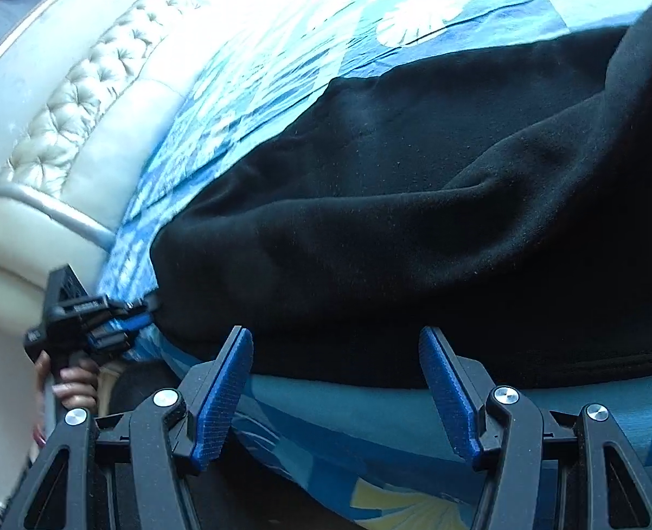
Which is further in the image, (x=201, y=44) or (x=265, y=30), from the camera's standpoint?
(x=201, y=44)

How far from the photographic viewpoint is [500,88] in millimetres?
148

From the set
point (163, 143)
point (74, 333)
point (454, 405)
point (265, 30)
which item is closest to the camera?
point (454, 405)

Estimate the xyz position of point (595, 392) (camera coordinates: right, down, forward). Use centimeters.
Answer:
(9.7, 4.8, 8.5)

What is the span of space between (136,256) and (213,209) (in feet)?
1.48

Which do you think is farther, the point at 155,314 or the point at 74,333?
the point at 155,314

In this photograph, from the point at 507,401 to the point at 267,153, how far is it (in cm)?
27.4

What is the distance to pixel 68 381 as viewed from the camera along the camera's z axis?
10.09 inches

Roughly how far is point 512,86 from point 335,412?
20.5 cm

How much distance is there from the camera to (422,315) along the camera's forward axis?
5.63 inches

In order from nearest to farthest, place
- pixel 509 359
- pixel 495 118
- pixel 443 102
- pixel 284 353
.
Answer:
pixel 509 359
pixel 495 118
pixel 443 102
pixel 284 353

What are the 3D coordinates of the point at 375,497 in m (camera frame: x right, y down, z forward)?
(0.035, 0.176, 0.205)

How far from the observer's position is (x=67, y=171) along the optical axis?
851mm

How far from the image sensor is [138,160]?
3.304 feet

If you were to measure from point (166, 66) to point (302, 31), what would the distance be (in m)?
0.91

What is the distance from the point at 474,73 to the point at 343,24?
1.081 feet

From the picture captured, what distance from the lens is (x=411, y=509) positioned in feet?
0.60

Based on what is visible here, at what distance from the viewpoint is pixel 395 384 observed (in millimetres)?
150

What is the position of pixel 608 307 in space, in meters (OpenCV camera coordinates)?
(0.103, 0.017, 0.089)

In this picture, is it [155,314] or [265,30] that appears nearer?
[155,314]

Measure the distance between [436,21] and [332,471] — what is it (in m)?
0.41

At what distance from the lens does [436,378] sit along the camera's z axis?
0.10 metres

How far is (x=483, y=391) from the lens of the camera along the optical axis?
7.8 centimetres
